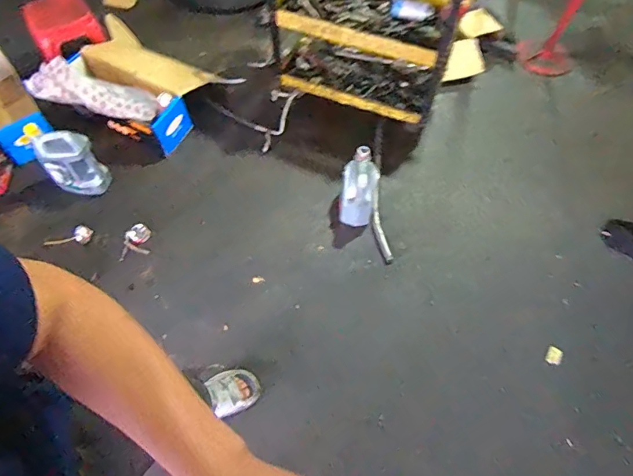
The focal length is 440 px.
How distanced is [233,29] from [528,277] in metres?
1.915

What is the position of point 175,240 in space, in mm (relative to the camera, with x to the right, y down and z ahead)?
(-561, 10, 1729)

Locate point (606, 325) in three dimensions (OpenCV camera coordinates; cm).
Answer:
(125.9, 38.1, 188.9)

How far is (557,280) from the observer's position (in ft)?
6.169

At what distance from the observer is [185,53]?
227.5 centimetres

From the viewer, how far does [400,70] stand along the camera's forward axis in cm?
205.3

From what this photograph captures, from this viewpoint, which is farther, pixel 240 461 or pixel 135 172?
pixel 135 172

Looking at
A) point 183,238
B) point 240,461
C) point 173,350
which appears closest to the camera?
point 240,461

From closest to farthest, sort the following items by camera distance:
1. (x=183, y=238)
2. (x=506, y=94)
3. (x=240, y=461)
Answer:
(x=240, y=461) → (x=183, y=238) → (x=506, y=94)

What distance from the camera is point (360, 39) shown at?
5.498 ft

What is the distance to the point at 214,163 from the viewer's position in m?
1.871

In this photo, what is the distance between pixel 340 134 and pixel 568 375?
1.478 meters

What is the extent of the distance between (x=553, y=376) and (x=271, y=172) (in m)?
1.570

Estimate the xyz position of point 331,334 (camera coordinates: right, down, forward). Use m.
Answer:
(0.054, 0.341, 1.537)

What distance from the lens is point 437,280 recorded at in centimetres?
171.6

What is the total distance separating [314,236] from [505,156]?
3.251 feet

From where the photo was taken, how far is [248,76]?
6.703ft

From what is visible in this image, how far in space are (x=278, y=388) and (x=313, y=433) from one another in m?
0.185

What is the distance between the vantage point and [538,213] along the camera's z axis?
6.165ft

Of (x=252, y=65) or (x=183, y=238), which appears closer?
(x=183, y=238)

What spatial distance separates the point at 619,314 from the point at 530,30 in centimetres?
152.1

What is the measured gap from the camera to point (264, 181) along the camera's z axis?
1.820 metres

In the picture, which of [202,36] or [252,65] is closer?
[252,65]
